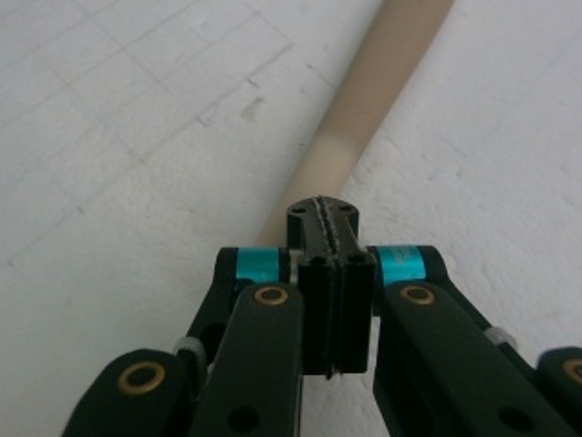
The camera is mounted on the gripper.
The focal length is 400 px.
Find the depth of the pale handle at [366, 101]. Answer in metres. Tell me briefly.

Roughly 0.136 m.

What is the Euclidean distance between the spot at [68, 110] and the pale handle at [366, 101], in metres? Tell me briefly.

Around 0.101 m, point to point.

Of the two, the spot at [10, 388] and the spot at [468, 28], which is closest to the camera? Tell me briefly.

Looks like the spot at [10, 388].

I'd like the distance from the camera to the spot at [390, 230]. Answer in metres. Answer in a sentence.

It's roughly 0.127 m from the lens.

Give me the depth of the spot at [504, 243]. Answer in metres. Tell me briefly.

0.130 m from the camera.

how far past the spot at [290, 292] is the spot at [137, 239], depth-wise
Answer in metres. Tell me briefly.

Around 0.044 m, I think.

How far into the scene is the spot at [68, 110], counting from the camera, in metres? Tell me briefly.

Roughly 0.129 m.

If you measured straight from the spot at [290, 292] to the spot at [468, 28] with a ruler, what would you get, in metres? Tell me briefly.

0.146 m

